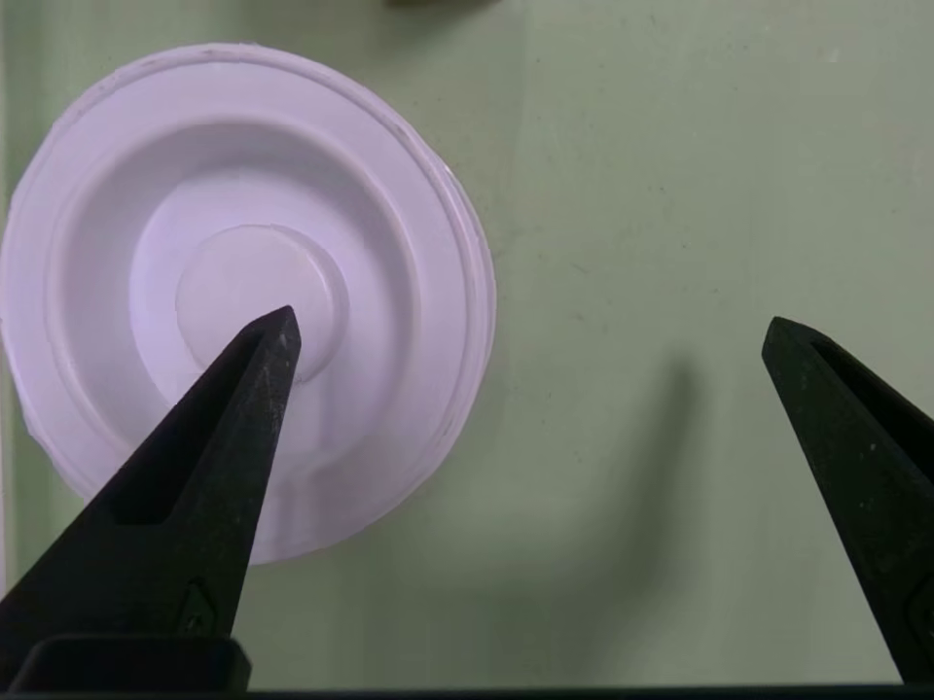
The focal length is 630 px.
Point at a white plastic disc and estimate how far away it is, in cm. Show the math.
Pixel: (235, 192)
Opposite edges: (11, 207), (478, 386)
Size in pixels = √((478 − 11)² + (386 − 207)²) = 500 px
Physical size ≈ 10.5 cm
Depth = focal length × physical size ÷ size in pixels = 630 × 10.5 ÷ 500 = 13.2 cm
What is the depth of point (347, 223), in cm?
14.3
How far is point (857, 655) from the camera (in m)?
0.16
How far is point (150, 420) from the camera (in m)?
0.14
